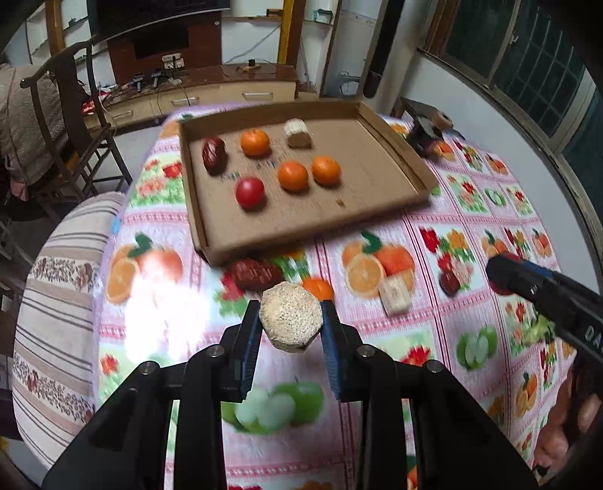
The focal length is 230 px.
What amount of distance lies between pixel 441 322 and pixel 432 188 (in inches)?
6.86

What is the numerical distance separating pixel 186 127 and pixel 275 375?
307 millimetres

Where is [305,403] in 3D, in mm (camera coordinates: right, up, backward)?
(13, -129, -159)

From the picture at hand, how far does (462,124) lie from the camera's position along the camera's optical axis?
1097mm

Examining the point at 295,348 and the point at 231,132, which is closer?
the point at 295,348

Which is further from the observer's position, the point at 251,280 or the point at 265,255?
the point at 265,255

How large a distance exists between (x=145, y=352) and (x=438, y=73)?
7.066ft

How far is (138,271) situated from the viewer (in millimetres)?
189

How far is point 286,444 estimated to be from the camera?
0.456 ft

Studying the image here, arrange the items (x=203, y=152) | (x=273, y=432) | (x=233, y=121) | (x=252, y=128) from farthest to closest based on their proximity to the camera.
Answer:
(x=252, y=128) → (x=233, y=121) → (x=203, y=152) → (x=273, y=432)

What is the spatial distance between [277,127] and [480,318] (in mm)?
387

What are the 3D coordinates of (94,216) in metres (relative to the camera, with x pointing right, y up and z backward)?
(-0.498, 0.078, -0.432)

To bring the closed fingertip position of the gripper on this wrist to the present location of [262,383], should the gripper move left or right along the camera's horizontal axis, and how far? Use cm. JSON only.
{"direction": "left", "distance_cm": 2.2}

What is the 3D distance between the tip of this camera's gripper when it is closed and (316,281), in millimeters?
62

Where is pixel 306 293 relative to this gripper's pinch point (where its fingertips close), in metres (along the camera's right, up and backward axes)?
(0.009, 0.012, 0.019)

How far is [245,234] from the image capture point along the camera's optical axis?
8.90 inches

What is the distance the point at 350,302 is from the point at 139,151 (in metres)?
1.82

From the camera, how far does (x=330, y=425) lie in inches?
5.92

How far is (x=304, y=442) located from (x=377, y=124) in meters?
0.43

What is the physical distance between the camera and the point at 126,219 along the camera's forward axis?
0.713ft

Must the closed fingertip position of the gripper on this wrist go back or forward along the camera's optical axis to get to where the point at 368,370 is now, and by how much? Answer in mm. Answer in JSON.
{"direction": "back", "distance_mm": 62}

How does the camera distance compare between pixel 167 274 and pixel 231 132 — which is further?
pixel 231 132

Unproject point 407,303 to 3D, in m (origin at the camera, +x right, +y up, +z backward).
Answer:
(0.106, -0.051, -0.185)

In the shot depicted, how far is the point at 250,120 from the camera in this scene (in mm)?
293

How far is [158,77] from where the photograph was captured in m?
1.24

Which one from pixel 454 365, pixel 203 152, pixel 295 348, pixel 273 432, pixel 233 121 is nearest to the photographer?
pixel 295 348

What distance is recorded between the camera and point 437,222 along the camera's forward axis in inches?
10.79
